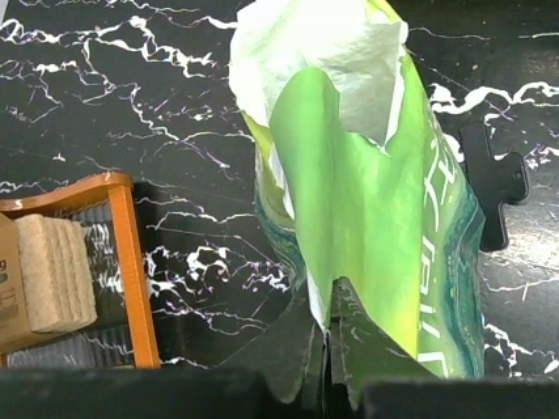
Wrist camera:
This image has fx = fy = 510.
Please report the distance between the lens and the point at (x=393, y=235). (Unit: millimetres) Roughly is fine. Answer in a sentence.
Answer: I'd say 174 mm.
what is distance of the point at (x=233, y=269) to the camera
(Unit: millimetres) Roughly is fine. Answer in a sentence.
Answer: The camera is 457 mm from the point at (x=233, y=269).
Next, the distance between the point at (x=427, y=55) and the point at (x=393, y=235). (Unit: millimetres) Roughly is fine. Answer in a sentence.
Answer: They're about 292 mm apart.
